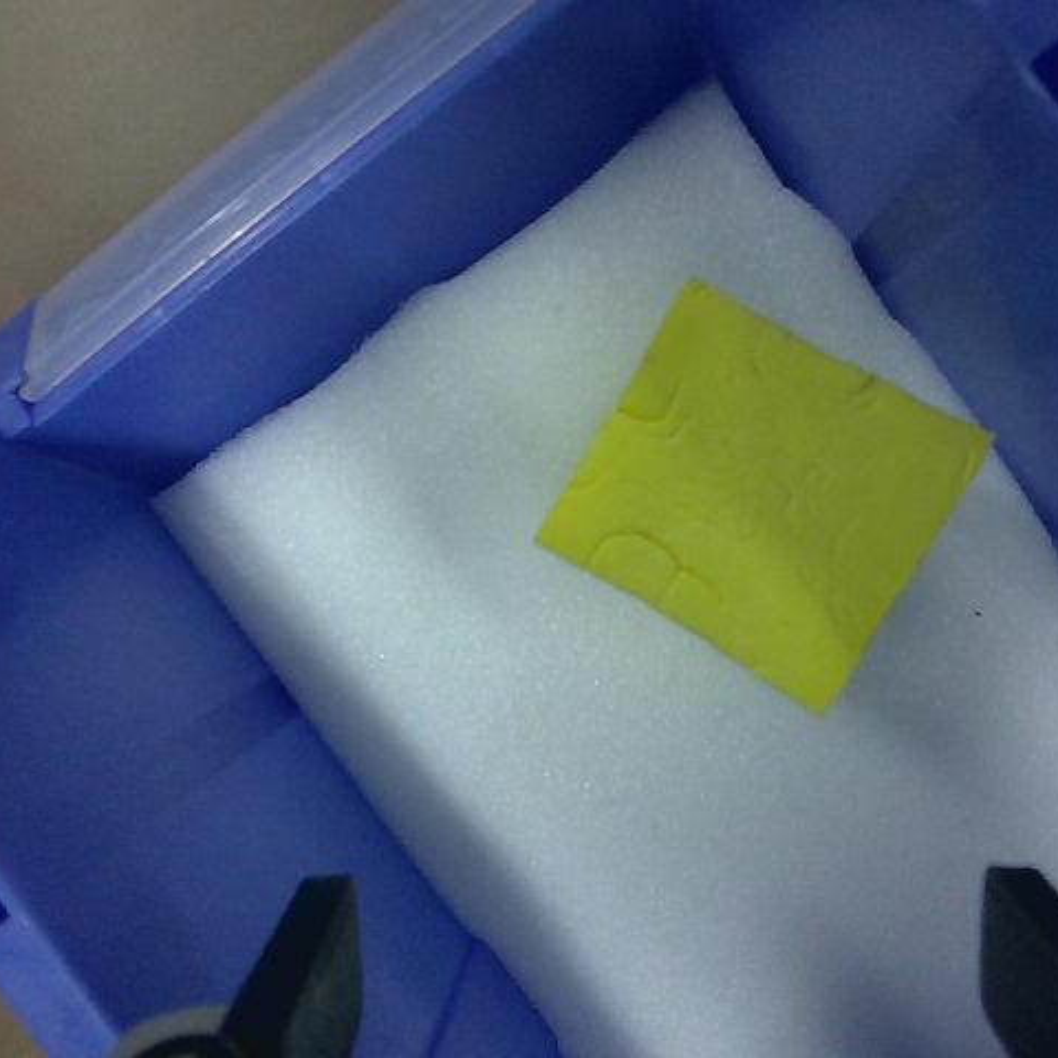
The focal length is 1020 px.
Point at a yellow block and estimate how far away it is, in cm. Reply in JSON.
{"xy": [765, 521], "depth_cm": 18.3}
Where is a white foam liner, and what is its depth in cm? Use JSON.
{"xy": [598, 840], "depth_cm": 25.0}
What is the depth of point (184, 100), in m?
0.280
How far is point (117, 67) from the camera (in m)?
0.281
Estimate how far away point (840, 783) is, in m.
0.246
